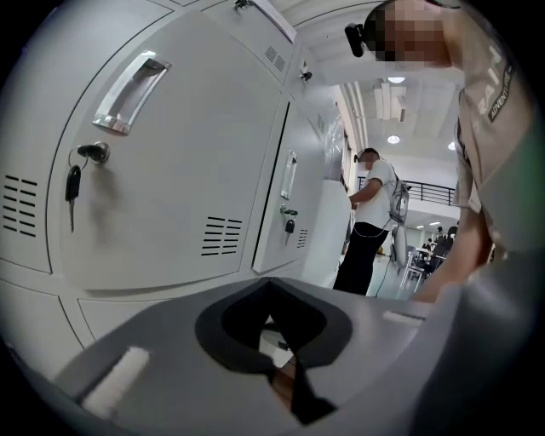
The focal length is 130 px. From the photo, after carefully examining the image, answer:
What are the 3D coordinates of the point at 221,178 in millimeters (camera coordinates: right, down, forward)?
(-73, -56, 175)

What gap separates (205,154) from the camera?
149mm

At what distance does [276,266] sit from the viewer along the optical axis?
30.6 centimetres

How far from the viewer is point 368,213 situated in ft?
2.962

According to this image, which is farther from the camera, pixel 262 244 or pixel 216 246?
pixel 262 244

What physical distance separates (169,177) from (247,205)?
0.422 ft

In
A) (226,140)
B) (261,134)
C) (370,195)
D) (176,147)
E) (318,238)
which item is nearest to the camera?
(176,147)

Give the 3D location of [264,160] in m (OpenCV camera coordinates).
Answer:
(-0.016, -0.110, 0.235)

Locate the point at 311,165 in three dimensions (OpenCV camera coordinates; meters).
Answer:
(0.124, -0.166, 0.386)

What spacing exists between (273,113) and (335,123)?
616mm

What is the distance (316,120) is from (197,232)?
20.13 inches

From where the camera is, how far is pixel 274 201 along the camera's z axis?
0.257 meters

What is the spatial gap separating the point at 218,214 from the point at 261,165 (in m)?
0.120

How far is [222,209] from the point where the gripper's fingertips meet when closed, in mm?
129

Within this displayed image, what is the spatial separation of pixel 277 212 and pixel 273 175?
77mm

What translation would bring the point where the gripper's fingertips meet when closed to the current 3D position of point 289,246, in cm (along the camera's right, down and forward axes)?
(4.0, 2.7, 23.7)

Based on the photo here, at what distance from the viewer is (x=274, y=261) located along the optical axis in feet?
0.960

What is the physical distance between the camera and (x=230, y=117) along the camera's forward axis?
0.162 metres

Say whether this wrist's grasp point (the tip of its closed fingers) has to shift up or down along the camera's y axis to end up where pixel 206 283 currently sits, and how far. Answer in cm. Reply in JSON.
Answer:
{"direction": "down", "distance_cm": 5.4}

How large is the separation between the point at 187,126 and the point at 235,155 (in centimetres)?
8.0

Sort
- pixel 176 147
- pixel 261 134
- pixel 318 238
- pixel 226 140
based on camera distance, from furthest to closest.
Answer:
pixel 318 238
pixel 261 134
pixel 226 140
pixel 176 147

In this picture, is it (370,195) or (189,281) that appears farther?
(370,195)

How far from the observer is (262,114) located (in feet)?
0.683

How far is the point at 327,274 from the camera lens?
0.640 meters

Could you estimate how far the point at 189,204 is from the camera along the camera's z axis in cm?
14.5

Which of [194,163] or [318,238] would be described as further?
[318,238]

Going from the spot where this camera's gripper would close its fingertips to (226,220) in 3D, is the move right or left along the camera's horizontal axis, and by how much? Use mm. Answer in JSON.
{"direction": "left", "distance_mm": 80}
